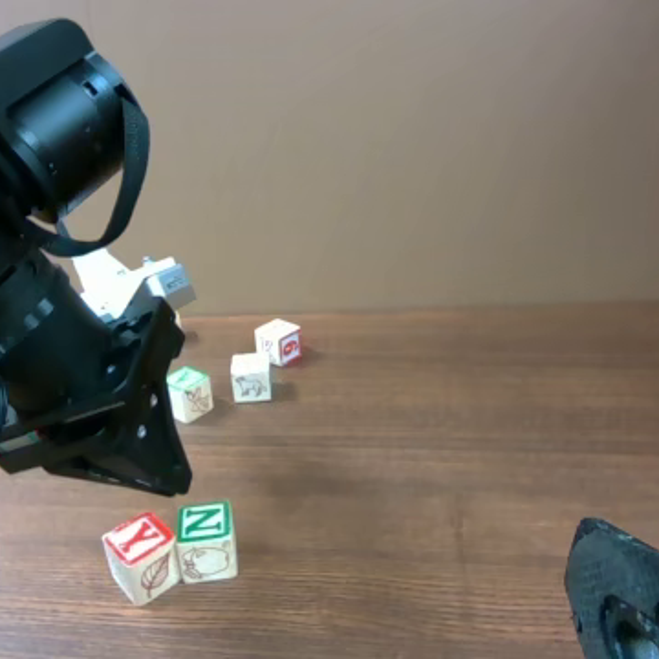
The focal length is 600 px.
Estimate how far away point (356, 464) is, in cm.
40.6
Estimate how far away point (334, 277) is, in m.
0.634
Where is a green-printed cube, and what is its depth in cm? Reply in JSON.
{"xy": [207, 548], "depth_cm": 31.8}
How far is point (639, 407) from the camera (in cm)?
44.1
